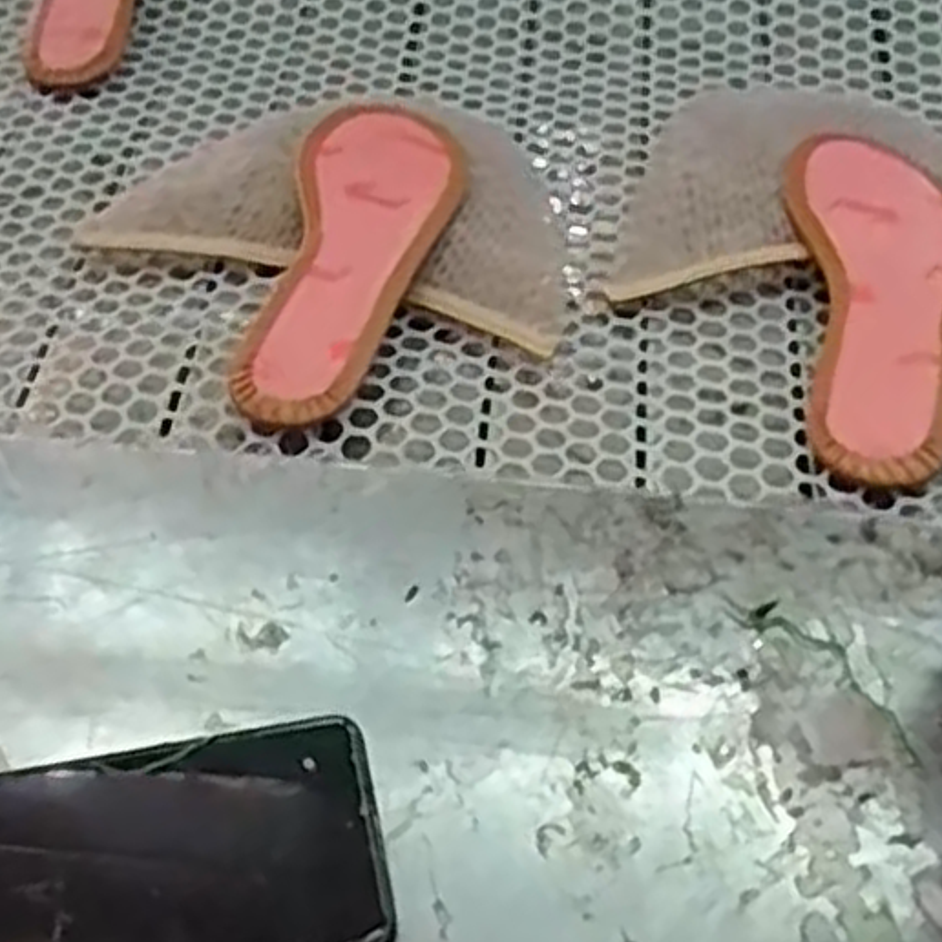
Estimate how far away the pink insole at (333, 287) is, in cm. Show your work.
Edges: (413, 113), (256, 426)
Actual size ≈ 15.9 cm
Size in pixels = √((413 − 256)² + (426 − 113)²) = 350 px
Focal length ≈ 1260 px
Distance = focal length × actual size ÷ size in pixels = 1260 × 15.9 ÷ 350 = 57.2 cm
